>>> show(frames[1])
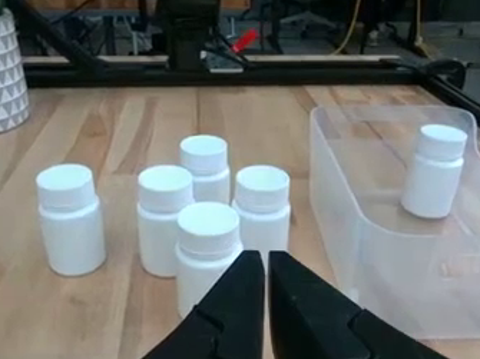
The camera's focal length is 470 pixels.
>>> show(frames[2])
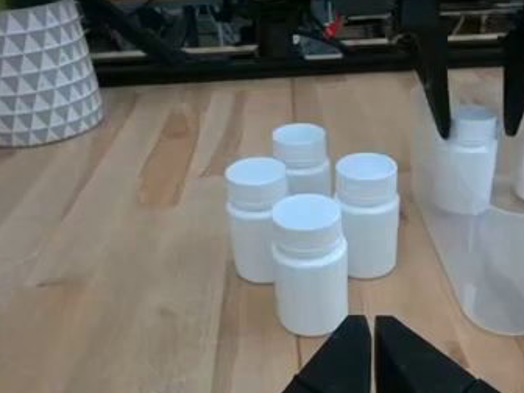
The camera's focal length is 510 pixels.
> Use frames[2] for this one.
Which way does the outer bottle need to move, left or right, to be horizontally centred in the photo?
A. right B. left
B
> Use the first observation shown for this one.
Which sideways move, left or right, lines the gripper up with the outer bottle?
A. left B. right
A
